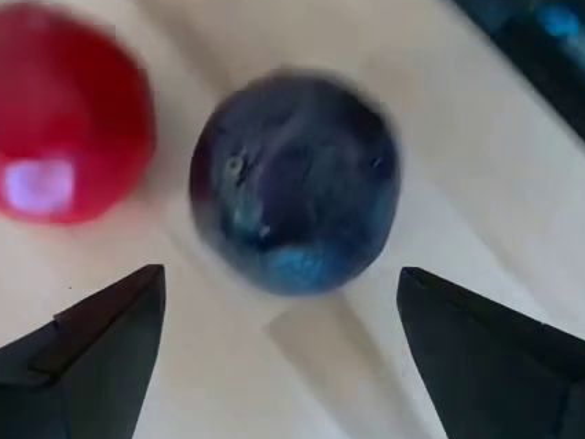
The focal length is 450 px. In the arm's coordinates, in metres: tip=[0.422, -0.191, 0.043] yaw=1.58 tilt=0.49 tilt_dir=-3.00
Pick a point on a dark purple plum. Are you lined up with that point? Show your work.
Dark purple plum: pixel (292, 178)
Spot straight below the gripper: (291, 287)
Error right in the picture: about 0.000 m
Error up in the picture: about 0.026 m
Picture right, in the arm's axes = (cos(yaw), sin(yaw)) = (cos(1.58), sin(1.58)) = (-0.009, 1.000)
Picture up, in the arm's axes = (-sin(yaw), cos(yaw)) = (-1.000, -0.009)
Move = error right * picture right + error up * picture up = 0.000 * (-0.009, 1.000) + 0.026 * (-1.000, -0.009) = (-0.026, 0.000) m
Target = tip + move = (0.422, -0.191) + (-0.026, 0.000) = (0.396, -0.191) m
Length of the move = sqrt((-0.026)^2 + 0.000^2) = 0.026 m
Lined up (within 0.02 m)? 0.026 >= 0.02, so no
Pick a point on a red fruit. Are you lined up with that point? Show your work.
Red fruit: pixel (33, 110)
Spot straight below the gripper: (291, 287)
Error right in the picture: about -0.066 m
Error up in the picture: about 0.044 m
Picture right, in the arm's axes = (cos(yaw), sin(yaw)) = (cos(1.58), sin(1.58)) = (-0.009, 1.000)
Picture up, in the arm's axes = (-sin(yaw), cos(yaw)) = (-1.000, -0.009)
Move = error right * picture right + error up * picture up = -0.066 * (-0.009, 1.000) + 0.044 * (-1.000, -0.009) = (-0.043, -0.066) m
Target = tip + move = (0.422, -0.191) + (-0.043, -0.066) = (0.379, -0.257) m
Length of the move = sqrt((-0.043)^2 + (-0.066)^2) = 0.079 m
Lined up (within 0.02 m)? 0.079 >= 0.02, so no
